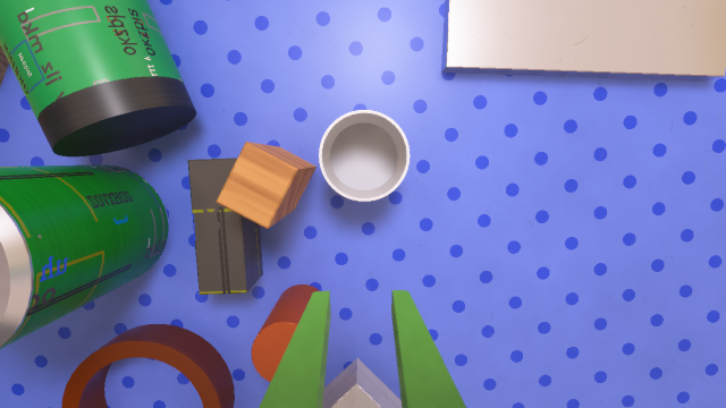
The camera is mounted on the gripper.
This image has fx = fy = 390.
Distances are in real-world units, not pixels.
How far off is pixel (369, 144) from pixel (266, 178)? 0.085 metres
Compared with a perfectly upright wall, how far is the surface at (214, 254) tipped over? 90 deg
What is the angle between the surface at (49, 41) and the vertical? 87 deg
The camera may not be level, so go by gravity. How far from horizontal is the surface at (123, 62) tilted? 42 deg
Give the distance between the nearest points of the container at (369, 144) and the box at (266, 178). 0.008 metres
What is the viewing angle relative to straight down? 6 deg
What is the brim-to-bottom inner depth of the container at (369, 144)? 0.050 metres
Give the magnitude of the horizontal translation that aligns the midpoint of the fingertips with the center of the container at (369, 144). 0.042 metres
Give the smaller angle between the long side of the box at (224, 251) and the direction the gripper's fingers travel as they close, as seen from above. 88 deg
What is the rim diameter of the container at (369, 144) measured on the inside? 0.041 metres
